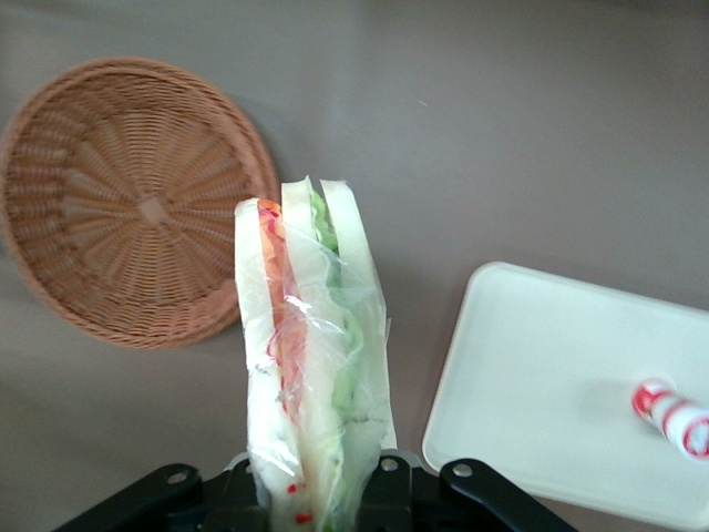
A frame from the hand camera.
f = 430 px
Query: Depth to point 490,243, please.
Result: 486 mm
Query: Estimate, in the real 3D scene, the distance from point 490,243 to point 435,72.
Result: 195 mm
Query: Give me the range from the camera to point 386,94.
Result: 463 mm
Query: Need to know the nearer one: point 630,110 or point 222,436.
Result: Point 630,110
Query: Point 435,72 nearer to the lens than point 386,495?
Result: No
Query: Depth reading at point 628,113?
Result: 461 mm
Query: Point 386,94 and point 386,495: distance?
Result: 439 mm
